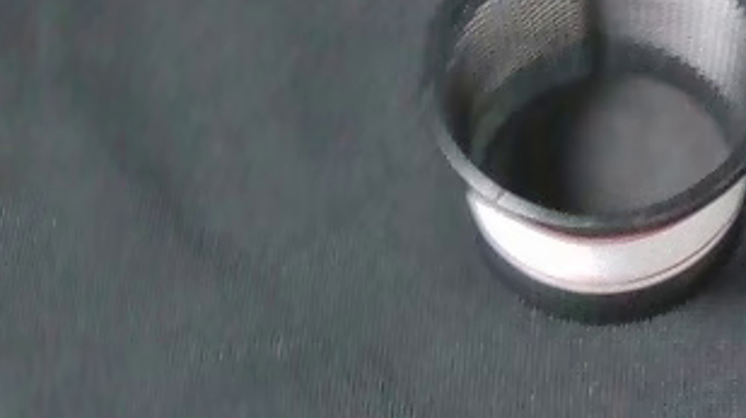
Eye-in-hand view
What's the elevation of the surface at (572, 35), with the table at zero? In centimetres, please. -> Roughly 4.4 cm.
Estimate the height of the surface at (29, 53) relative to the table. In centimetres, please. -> Roughly 0.0 cm.
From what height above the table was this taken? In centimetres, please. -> Roughly 43.6 cm.
